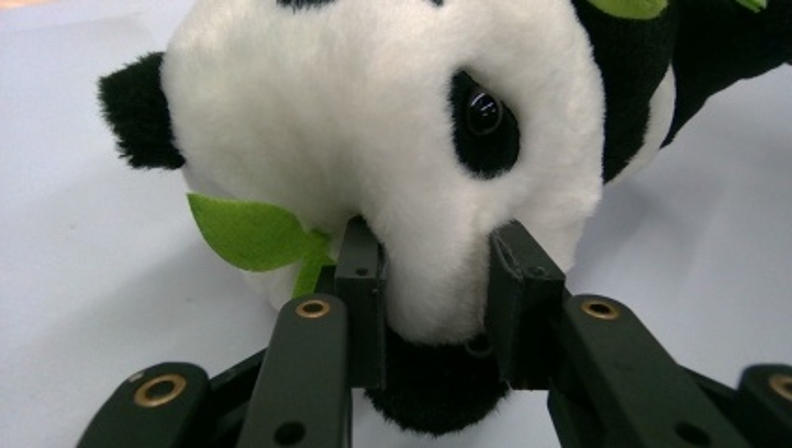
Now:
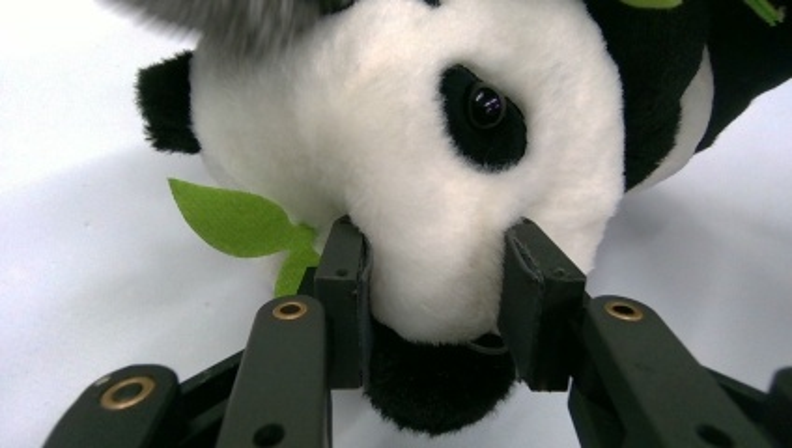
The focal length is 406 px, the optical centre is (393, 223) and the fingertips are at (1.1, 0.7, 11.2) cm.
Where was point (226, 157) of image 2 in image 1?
[223, 174]
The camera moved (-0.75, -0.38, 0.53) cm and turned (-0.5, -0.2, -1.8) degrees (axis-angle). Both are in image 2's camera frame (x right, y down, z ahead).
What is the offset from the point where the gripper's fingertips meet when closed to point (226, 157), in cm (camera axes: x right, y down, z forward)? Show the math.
Match in image 1: (223, 174)
Lens distortion: small
With the camera's turn undone = (223, 174) rotated by (0.5, 0.2, 1.8) degrees = (226, 165)
Disparity in y = 165 - 157 = 8 px, too small to triangulate
Depth ≈ 10.3 cm
Right of the camera = (x - centre x) · depth / focal length = (226 - 393) · 10.3 / 406 = -4.2 cm
Down from the camera = (y - centre y) · depth / focal length = (157 - 223) · 10.3 / 406 = -1.7 cm
Offset = (right, down, depth) - fingertips = (-4.2, -1.7, 10.3) - (1.1, 0.7, 11.2) = (-5.3, -2.4, -0.9) cm
If I closed now, would that point be between the fingertips? no
